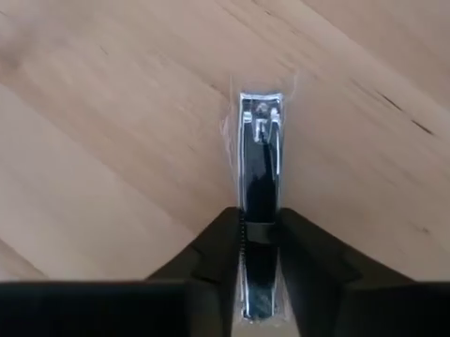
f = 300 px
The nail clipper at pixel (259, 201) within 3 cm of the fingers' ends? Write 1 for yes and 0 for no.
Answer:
1
